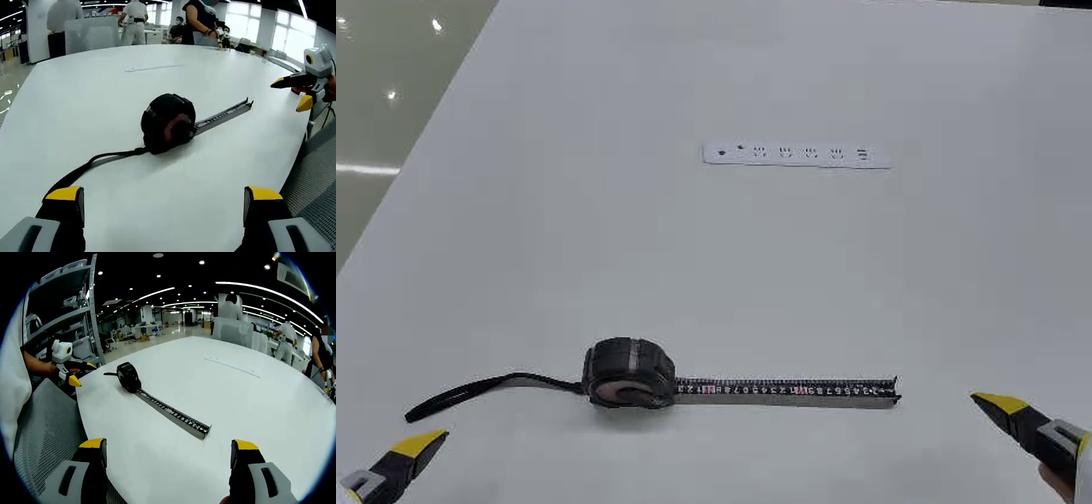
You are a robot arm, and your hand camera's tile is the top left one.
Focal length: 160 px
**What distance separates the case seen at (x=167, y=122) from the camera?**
20.7 cm

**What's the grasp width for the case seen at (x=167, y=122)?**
8.4 cm

